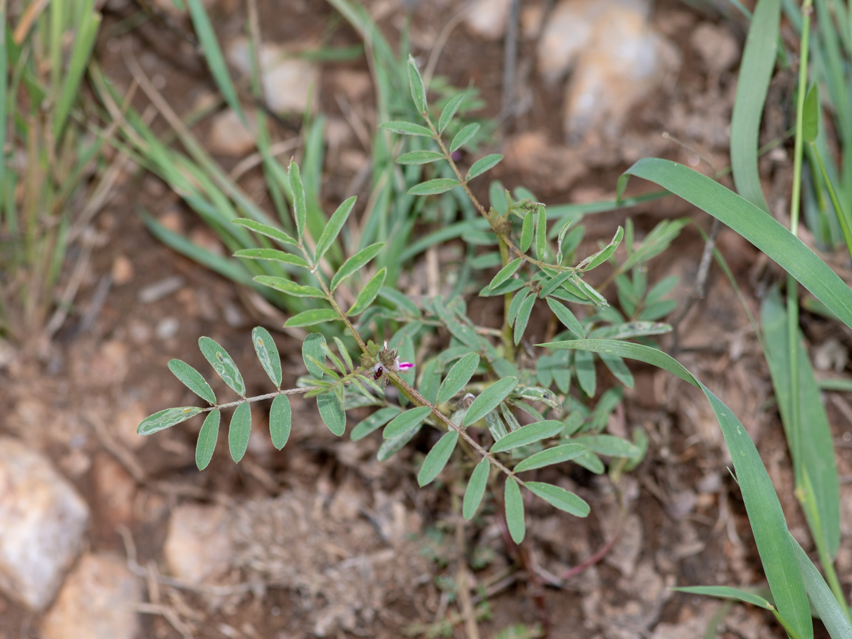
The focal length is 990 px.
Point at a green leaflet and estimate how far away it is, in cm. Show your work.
Pixel: (551, 457)
Opposite edges: (515, 468), (585, 446)
Apparent size = sqrt((585 - 515)**2 + (468 - 446)**2) = 73 px
Physical size ~ 1.7 cm
Distance from the camera = focal length * physical size / apparent size = 990 * 1.7 / 73 = 23.1 cm
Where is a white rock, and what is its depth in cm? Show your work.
Pixel: (616, 74)
Opposite edges: (570, 140), (649, 27)
Apparent size = sqrt((649 - 570)**2 + (140 - 27)**2) = 138 px
Physical size ~ 5.1 cm
Distance from the camera = focal length * physical size / apparent size = 990 * 5.1 / 138 = 36.6 cm
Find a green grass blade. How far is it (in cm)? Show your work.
Pixel: (809, 421)
Opposite edges: (768, 293), (835, 554)
Apparent size = sqrt((835 - 768)**2 + (554 - 293)**2) = 269 px
Physical size ~ 7.8 cm
Distance from the camera = focal length * physical size / apparent size = 990 * 7.8 / 269 = 28.7 cm
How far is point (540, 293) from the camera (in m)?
0.240
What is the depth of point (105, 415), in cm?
36.2
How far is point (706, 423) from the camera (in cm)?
31.6
